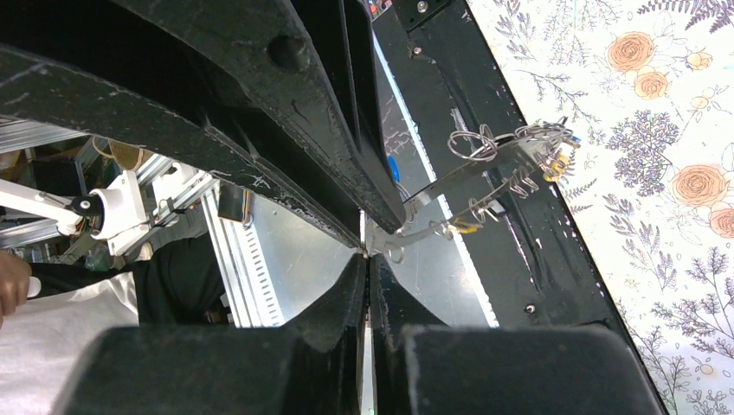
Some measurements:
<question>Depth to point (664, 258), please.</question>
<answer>About 363 millimetres.</answer>
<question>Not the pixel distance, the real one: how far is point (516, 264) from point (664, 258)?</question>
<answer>About 139 millimetres.</answer>
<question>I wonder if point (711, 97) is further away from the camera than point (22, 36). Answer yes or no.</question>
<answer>Yes.</answer>
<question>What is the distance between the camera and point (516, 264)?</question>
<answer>About 434 millimetres.</answer>
